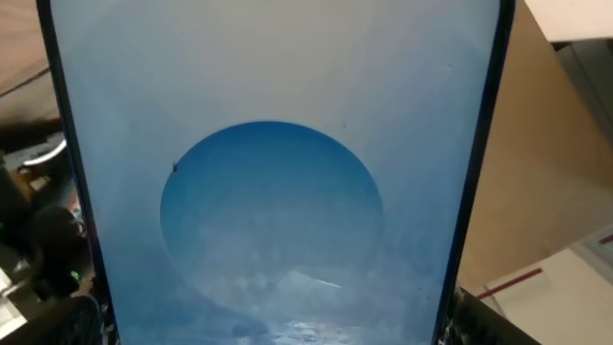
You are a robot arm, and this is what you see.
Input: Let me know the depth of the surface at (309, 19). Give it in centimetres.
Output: 6.8 cm
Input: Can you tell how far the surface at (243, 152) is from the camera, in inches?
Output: 3.0 in
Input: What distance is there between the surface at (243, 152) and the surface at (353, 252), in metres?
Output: 0.032 m
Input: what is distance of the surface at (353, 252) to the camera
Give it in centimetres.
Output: 8.7 cm
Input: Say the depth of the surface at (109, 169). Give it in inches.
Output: 3.0 in
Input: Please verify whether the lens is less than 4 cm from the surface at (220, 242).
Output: Nope
